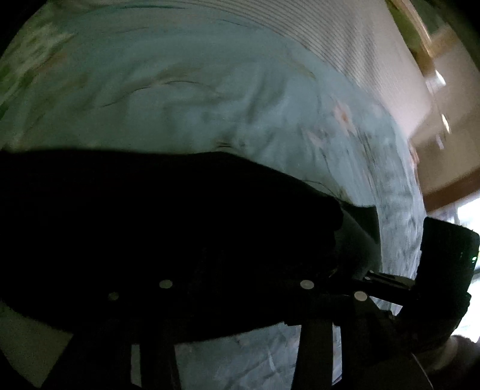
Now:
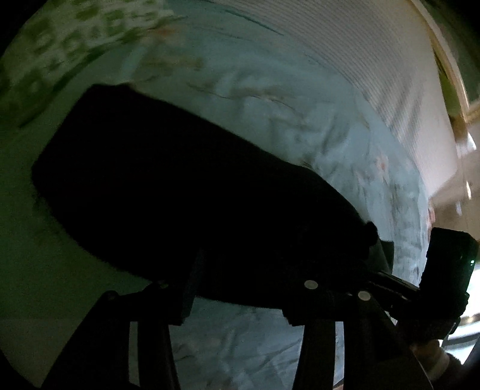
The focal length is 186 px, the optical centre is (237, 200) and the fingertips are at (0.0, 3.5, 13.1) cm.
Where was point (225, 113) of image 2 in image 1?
[105, 125]
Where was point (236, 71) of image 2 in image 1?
[124, 69]
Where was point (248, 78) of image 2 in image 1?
[138, 70]
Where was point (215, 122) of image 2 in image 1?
[88, 144]
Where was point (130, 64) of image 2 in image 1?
[21, 115]
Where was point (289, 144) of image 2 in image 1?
[193, 128]
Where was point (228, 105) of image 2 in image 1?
[109, 113]
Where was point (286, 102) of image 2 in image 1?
[188, 78]
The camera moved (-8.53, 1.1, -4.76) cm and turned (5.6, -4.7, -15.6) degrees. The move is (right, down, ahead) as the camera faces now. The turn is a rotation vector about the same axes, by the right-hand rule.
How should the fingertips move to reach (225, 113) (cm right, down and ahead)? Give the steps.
Same point in image 1: (105, 125)
Lens distortion: too large to triangulate
Depth: about 21.3 cm
Right of the camera: about -1.5 cm
Down from the camera: about -10.8 cm
Offset = (right, down, depth) - fingertips = (-1.5, -10.8, 21.3) - (0.0, 3.5, 13.1) = (-1.5, -14.3, 8.2) cm
Between the fingers? no
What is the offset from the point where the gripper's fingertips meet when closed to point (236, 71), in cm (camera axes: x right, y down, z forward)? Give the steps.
Same point in image 1: (124, 69)
Lens distortion: too large to triangulate
Depth: about 23.6 cm
Right of the camera: about -0.1 cm
Down from the camera: about -19.8 cm
Offset = (right, down, depth) - fingertips = (-0.1, -19.8, 23.6) - (0.0, 3.5, 13.1) = (-0.1, -23.3, 10.5) cm
Between the fingers? no
